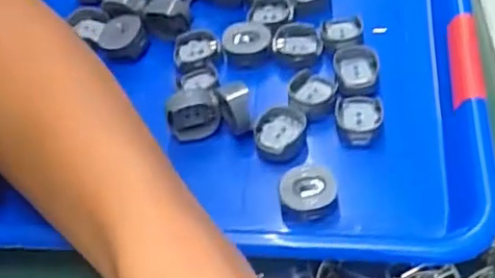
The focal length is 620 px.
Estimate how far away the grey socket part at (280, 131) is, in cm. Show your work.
Edges: (280, 105), (280, 164)
Physical size ≈ 3.1 cm
Apparent size = 164 - 105 = 59 px
Distance = focal length * physical size / apparent size = 620 * 3.1 / 59 = 32.6 cm
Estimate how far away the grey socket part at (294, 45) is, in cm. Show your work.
Edges: (272, 45), (322, 45)
Physical size ≈ 3.0 cm
Apparent size = 322 - 272 = 50 px
Distance = focal length * physical size / apparent size = 620 * 3.0 / 50 = 37.2 cm
